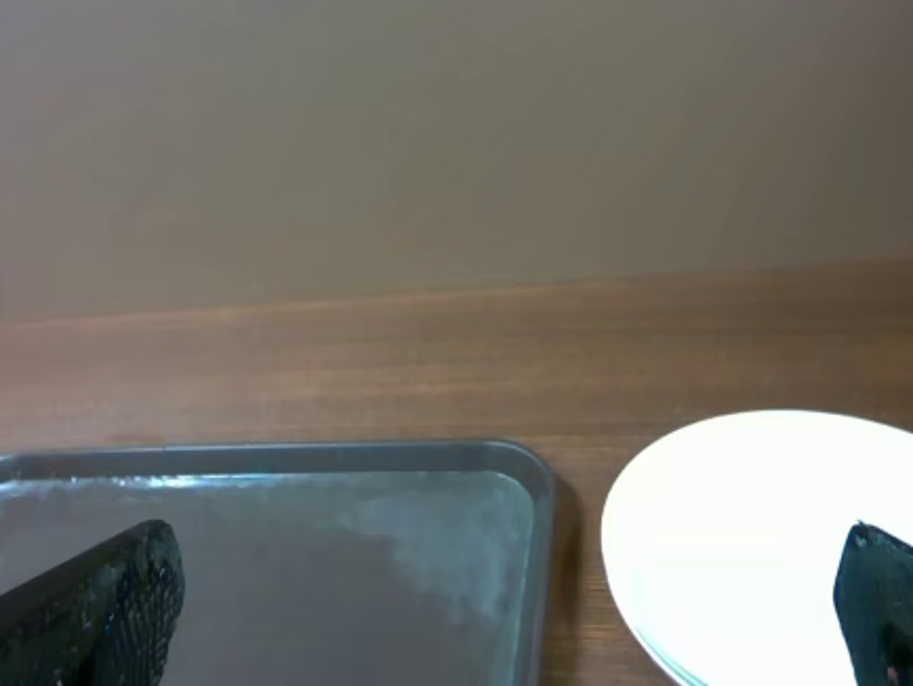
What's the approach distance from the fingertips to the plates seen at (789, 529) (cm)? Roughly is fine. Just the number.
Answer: 18
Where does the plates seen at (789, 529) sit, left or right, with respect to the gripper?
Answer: right
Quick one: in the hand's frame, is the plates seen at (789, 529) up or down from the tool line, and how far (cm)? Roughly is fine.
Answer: 16 down
